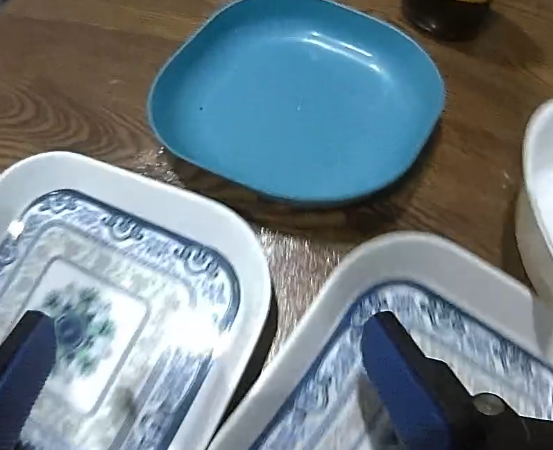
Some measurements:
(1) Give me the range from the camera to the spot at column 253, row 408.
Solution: About 5.6 in.
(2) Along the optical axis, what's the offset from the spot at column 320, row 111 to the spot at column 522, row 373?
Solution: About -2.4 in.
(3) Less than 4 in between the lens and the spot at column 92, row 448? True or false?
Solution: False.
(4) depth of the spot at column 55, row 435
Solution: About 5.6 in.
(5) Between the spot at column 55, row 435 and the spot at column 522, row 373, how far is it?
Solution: About 7.8 in.
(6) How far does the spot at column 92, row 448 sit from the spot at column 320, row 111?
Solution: About 7.5 in.
